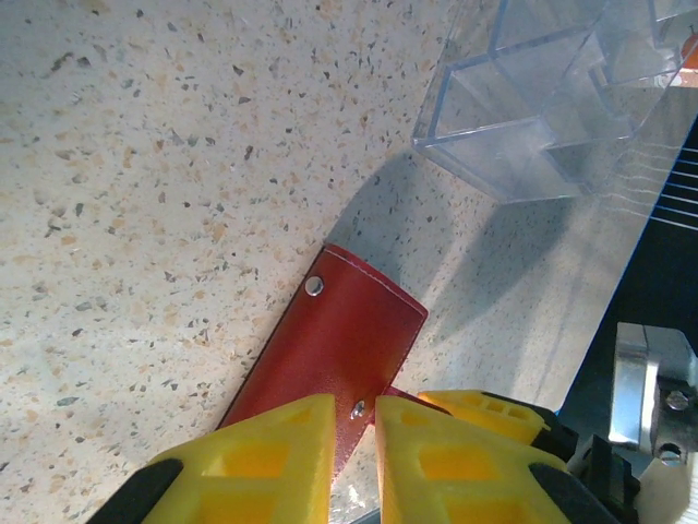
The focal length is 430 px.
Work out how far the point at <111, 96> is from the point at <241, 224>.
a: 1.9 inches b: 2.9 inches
a
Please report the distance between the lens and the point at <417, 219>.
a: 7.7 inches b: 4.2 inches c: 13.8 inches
a
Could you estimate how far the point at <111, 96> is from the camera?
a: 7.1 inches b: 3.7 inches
b
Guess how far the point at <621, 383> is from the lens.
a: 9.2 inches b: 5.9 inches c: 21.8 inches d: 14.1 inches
b
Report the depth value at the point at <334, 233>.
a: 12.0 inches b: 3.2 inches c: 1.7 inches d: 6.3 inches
d
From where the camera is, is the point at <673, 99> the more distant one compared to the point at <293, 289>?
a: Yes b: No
a
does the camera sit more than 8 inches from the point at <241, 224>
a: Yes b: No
b
